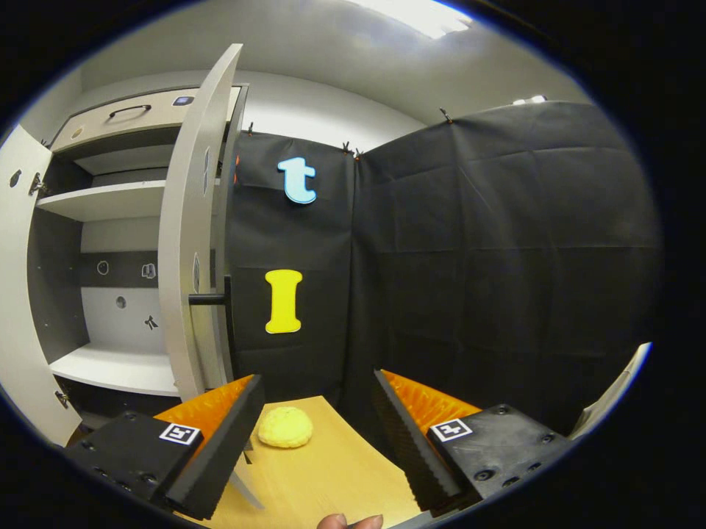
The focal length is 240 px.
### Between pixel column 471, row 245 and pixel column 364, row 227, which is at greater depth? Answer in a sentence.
Depth comparison of pixel column 471, row 245 and pixel column 364, row 227: the farther is pixel column 364, row 227.

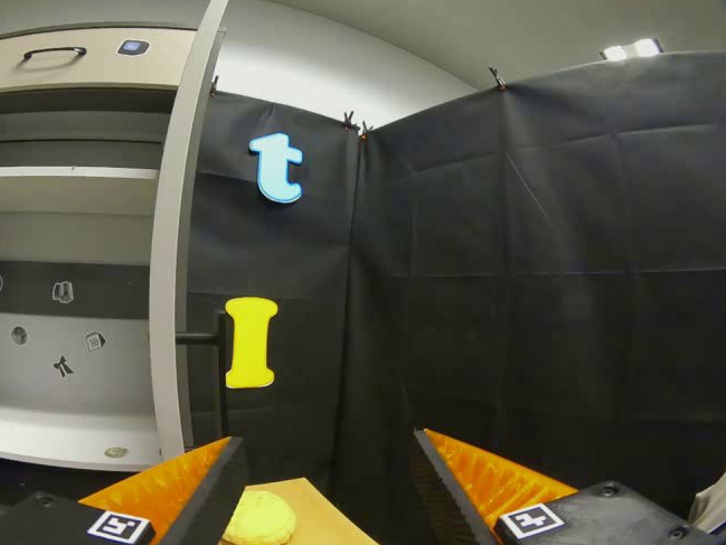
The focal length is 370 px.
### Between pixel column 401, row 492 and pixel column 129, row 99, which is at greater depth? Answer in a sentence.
Depth comparison of pixel column 401, row 492 and pixel column 129, row 99: the farther is pixel column 401, row 492.

